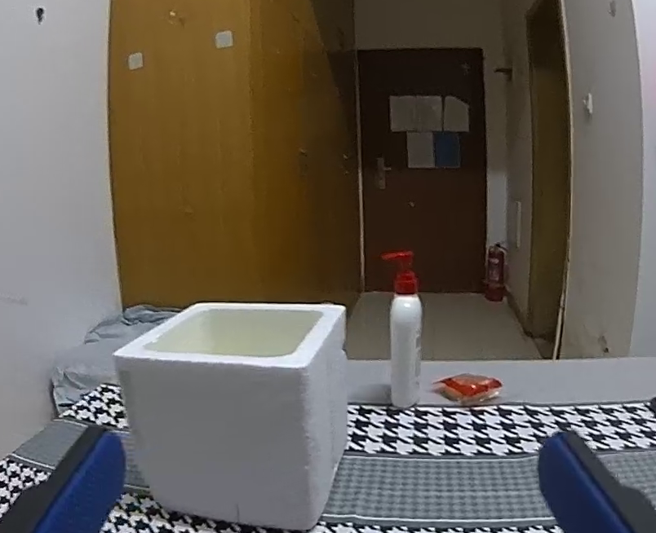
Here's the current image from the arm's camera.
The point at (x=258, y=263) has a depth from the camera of 1736 mm.
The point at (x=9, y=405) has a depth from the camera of 1226 mm.
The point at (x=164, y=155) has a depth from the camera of 1714 mm.
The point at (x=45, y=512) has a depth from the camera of 73 mm.
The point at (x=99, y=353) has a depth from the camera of 1497 mm.
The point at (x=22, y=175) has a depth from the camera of 1300 mm.
